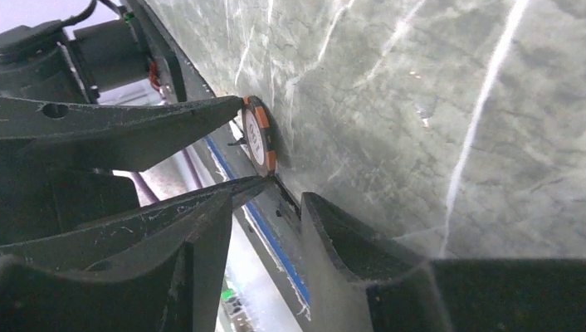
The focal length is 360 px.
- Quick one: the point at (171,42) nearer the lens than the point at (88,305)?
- Nope
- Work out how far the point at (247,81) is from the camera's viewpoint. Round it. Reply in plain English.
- In camera coordinates, the point at (247,81) has a depth of 6 inches.
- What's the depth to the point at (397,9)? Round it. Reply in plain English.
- The estimated depth of the point at (397,9) from the camera is 3 inches.
